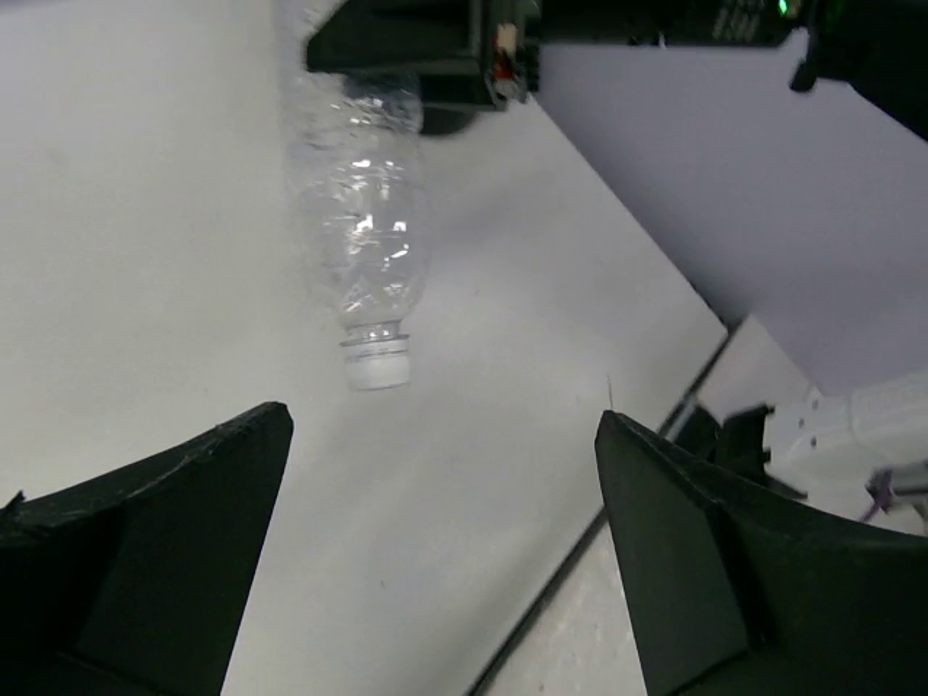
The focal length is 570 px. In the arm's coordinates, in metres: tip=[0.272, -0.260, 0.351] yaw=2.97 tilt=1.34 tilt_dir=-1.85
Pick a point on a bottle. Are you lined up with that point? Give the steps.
Bottle: pixel (350, 126)
Where the gripper would land, going straight down: (266, 542)
Error right in the image ≈ -0.025 m (measured parallel to the ground, though from here the point appears right of the landing spot)
Error up in the image ≈ 0.143 m
Image right, in the arm's axes = (cos(yaw), sin(yaw)) = (cos(2.97), sin(2.97)) = (-0.985, 0.171)
Image up, in the arm's axes = (-sin(yaw), cos(yaw)) = (-0.171, -0.985)
Move = error right * image right + error up * image up = -0.025 * (-0.985, 0.171) + 0.143 * (-0.171, -0.985) = (0.000, -0.145) m
Goal = tip + move = (0.272, -0.260) + (0.000, -0.145) = (0.272, -0.405) m
Length of the move = sqrt(0.000^2 + (-0.145)^2) = 0.145 m
Lined up (within 0.02 m)? 0.145 >= 0.02, so no
